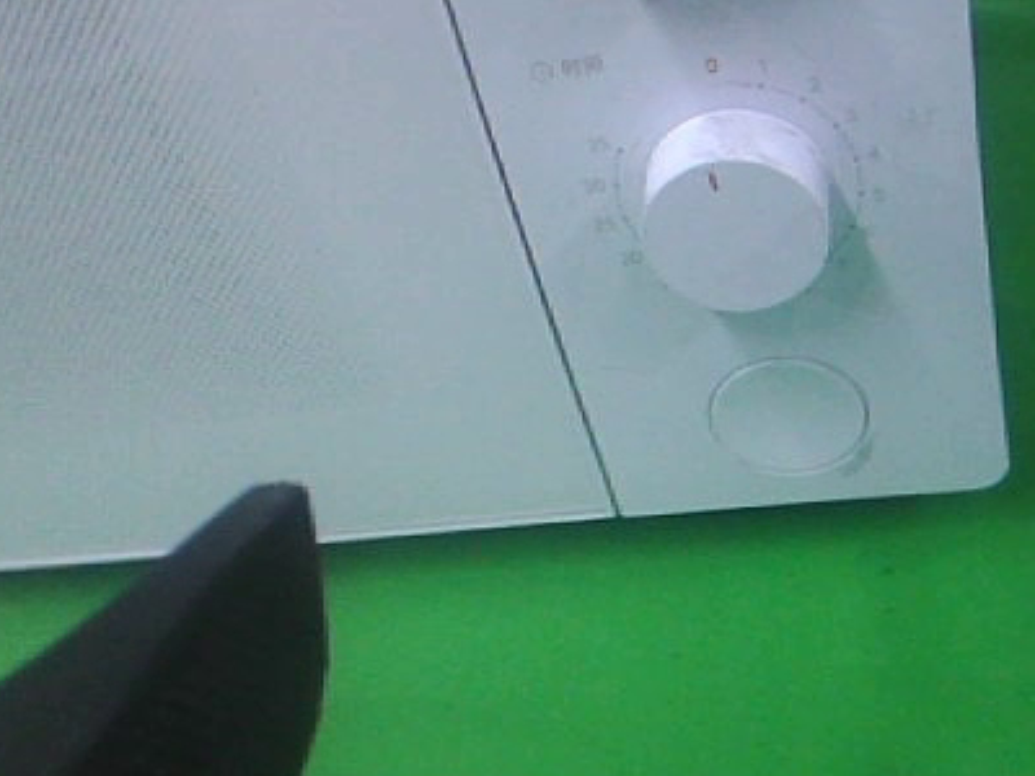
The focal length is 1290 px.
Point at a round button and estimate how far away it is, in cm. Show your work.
Location: (787, 420)
Endpoints: (710, 415), (868, 415)
Size in pixels = 868 - 710 = 158 px
Physical size ≈ 3.5 cm
Distance from the camera = focal length · physical size / size in pixels = 1290 · 3.5 / 158 = 28.6 cm
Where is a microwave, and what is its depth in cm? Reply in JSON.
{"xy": [151, 112], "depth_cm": 24.9}
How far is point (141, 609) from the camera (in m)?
0.088
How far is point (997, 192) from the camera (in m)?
0.393
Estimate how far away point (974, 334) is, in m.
0.273
